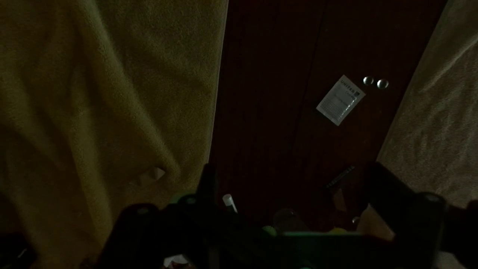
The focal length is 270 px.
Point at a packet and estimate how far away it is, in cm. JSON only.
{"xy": [340, 100], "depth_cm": 50.9}
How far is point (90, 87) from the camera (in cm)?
45.1
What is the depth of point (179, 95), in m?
0.47
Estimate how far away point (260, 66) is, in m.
0.47
